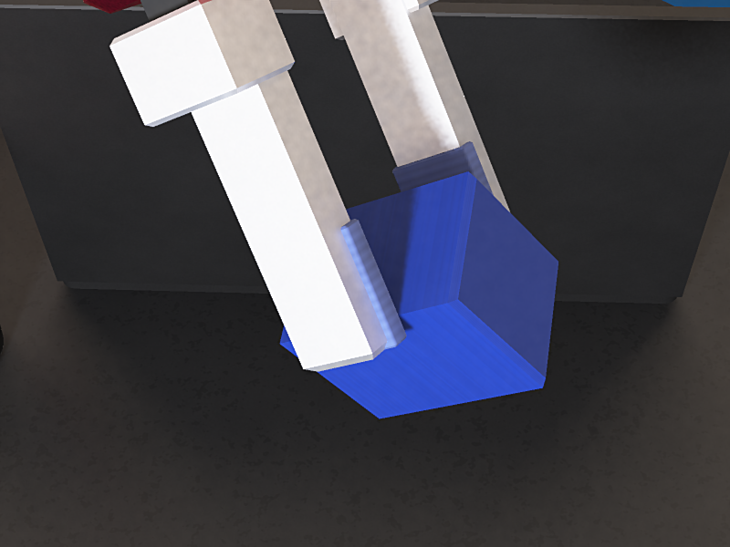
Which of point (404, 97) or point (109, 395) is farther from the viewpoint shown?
point (109, 395)

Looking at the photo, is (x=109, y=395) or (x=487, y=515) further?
(x=109, y=395)

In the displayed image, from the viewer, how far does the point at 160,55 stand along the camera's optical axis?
26.7cm

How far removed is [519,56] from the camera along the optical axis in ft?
1.964

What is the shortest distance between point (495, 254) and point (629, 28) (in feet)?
1.018

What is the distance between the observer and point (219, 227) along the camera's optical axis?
71.5 cm

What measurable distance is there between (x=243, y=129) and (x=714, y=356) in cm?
50.7

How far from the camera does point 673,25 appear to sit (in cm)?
57.9

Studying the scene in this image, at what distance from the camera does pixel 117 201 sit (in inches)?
27.57

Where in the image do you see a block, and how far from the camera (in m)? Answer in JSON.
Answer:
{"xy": [453, 300], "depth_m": 0.284}

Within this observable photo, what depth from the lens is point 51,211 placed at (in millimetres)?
709

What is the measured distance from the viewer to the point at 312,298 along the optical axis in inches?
11.22

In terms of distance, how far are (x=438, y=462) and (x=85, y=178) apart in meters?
0.228

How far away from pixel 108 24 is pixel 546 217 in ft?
0.798

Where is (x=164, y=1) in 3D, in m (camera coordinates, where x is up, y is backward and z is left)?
(0.054, -0.269, 0.040)

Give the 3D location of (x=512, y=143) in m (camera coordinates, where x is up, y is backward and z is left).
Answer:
(0.062, -0.648, -0.070)

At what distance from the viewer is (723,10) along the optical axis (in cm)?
57.7

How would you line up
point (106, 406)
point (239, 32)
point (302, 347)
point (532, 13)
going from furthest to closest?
point (106, 406) → point (532, 13) → point (302, 347) → point (239, 32)
